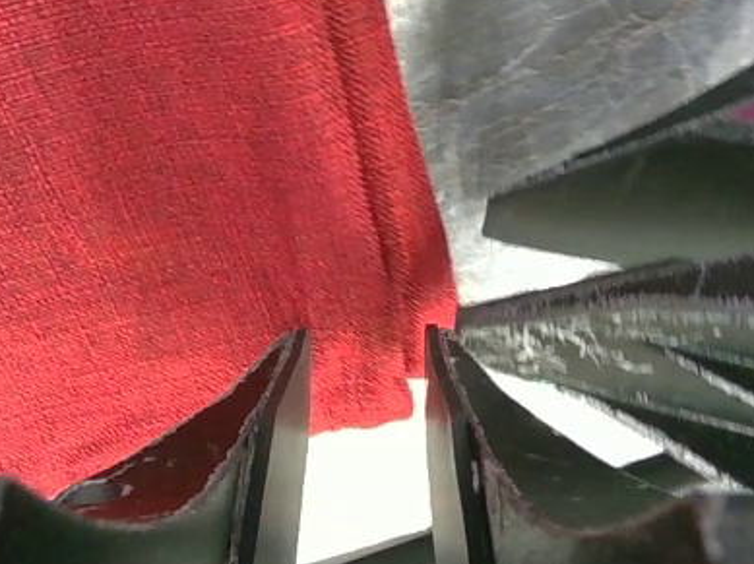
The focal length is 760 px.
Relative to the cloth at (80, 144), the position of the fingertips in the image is lower.
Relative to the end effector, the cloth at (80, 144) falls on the left.
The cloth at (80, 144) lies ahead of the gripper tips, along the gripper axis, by 0.7 in.
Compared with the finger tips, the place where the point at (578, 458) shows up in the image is lower.
